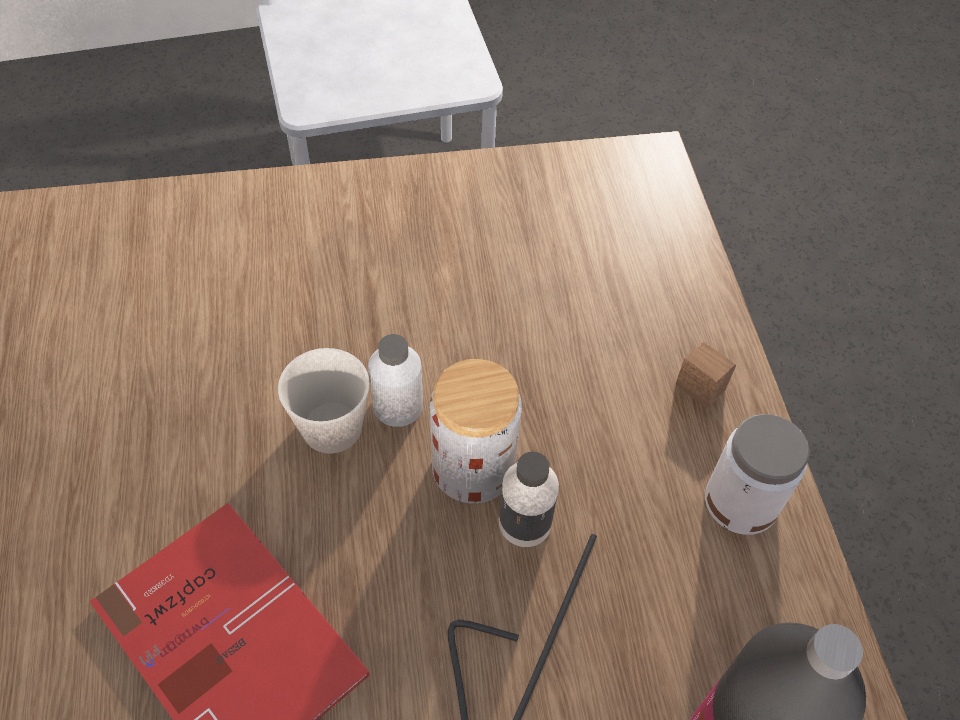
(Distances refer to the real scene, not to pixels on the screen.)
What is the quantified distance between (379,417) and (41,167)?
5.714 feet

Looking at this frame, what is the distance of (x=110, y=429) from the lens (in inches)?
40.98

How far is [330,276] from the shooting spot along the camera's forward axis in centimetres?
116.8

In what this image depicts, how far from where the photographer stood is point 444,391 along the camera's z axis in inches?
35.59

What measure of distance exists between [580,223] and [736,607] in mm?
513

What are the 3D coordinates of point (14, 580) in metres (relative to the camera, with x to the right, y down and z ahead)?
(-0.450, 0.213, 0.943)

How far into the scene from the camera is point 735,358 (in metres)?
1.11

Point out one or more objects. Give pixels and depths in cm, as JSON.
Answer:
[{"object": "jar", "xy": [474, 429], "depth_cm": 88.2}, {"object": "bottle", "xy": [791, 677], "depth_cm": 63.3}]

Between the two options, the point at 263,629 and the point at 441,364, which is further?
the point at 441,364

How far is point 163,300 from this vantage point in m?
1.14

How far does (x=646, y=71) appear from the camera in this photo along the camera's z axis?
2655 millimetres

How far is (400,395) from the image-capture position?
100.1 cm

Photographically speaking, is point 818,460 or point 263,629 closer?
point 263,629

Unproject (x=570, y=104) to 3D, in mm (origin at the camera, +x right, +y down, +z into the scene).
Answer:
(239, -674, 2571)

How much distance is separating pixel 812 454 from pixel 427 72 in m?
1.09

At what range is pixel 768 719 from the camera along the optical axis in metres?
0.65

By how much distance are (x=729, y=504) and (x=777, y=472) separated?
0.251 feet
